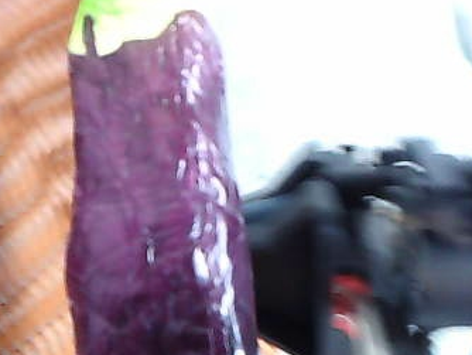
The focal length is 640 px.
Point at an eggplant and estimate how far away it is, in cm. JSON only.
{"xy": [163, 340], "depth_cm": 10.6}
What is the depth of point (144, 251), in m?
0.107
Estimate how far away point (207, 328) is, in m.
0.105
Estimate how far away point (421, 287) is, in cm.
24.5
